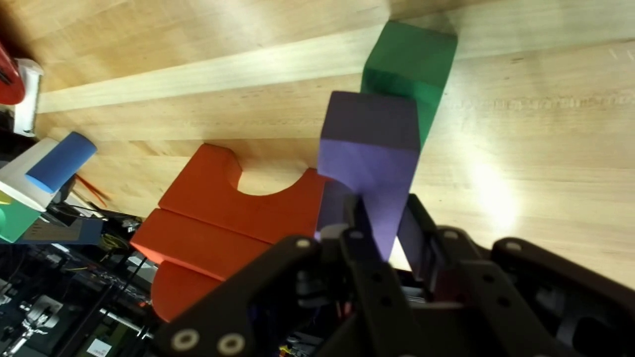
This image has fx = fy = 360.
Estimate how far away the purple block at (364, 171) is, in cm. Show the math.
Physical span: about 3.8 cm
Endpoints: (317, 159), (411, 183)
Apparent span = sqrt((411 - 317)^2 + (183 - 159)^2) = 97 px
Depth = focal length * physical span / apparent span = 360 * 3.8 / 97 = 14.1 cm
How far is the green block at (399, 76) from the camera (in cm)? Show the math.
Physical span: about 3.5 cm
Endpoints: (365, 65), (443, 92)
Apparent span = sqrt((443 - 365)^2 + (92 - 65)^2) = 83 px
Depth = focal length * physical span / apparent span = 360 * 3.5 / 83 = 15.2 cm
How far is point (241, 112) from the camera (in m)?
0.285
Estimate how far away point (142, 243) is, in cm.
29.0
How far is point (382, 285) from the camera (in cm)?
9.2
